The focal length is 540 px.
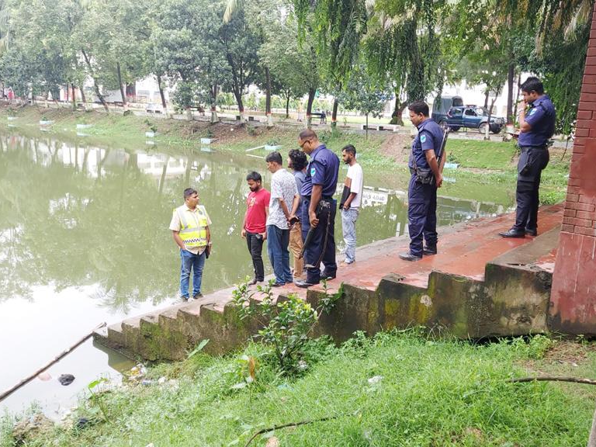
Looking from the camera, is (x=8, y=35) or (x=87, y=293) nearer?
(x=87, y=293)

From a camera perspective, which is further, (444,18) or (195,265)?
(444,18)

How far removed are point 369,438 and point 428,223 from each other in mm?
3336

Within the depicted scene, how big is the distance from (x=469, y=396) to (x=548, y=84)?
31.3 feet

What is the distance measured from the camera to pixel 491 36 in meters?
9.75

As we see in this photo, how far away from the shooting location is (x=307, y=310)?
4.10 m

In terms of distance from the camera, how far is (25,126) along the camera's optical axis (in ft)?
128

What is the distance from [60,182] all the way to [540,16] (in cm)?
1518

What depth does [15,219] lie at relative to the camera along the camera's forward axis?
12.9 m

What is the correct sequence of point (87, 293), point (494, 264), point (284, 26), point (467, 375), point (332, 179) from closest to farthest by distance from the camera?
point (467, 375) < point (494, 264) < point (332, 179) < point (87, 293) < point (284, 26)

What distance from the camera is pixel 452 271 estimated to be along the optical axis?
430 centimetres

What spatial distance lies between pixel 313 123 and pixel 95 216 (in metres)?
17.0

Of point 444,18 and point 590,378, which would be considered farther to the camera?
point 444,18

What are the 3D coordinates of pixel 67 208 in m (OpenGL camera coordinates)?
(-5.96, 0.39, -13.97)

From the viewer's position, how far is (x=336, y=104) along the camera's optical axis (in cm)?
2574

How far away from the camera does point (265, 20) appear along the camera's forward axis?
23854 mm

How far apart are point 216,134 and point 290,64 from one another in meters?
7.95

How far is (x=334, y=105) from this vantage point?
25.9 meters

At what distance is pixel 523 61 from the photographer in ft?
57.6

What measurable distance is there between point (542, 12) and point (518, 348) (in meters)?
6.78

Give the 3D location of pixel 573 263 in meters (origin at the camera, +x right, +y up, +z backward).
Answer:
(1.79, -0.26, -3.47)

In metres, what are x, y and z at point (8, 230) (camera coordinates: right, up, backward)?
(-6.28, -0.16, -11.74)

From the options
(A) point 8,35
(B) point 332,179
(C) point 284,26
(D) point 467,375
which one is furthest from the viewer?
(A) point 8,35
